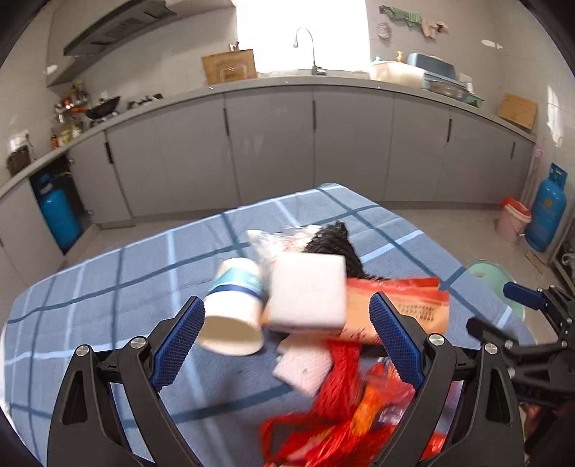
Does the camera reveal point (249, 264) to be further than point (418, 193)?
No

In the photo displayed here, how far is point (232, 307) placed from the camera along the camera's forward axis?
0.168 m

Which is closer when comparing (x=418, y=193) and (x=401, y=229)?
(x=401, y=229)

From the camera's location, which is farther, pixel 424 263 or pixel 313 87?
pixel 313 87

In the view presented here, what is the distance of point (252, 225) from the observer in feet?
1.186

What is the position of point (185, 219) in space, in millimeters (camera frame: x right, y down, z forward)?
(-624, -105, 1305)

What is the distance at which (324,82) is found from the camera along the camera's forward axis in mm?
838

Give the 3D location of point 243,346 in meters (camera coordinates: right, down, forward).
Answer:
(-0.039, 0.106, 0.190)

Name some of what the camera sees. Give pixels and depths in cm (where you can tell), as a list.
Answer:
- black scrubber (332, 244): 18.6 cm
- orange wrapper (403, 309)
- pink bucket (512, 223)
- blue checked tablecloth (119, 298): 24.5 cm
- blue gas cylinder (548, 212)
- white sponge block (307, 293): 15.4 cm

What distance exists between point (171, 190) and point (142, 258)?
1.015 metres

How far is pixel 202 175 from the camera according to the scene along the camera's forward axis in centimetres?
113.3

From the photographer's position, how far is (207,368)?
178 millimetres

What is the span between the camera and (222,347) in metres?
0.192

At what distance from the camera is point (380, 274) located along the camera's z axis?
0.267 meters

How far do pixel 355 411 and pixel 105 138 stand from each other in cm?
158.1

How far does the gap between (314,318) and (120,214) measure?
1.639 metres

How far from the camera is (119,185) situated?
112.7cm

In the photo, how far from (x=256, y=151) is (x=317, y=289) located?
103.4 cm
